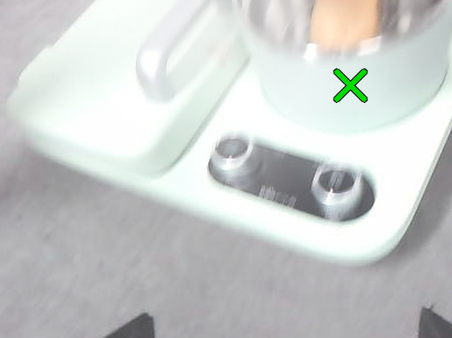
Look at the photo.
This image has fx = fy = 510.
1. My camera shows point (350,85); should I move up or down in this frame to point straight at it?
up
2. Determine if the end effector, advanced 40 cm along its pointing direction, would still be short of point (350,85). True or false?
false
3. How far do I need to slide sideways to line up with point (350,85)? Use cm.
right by 4.3 cm
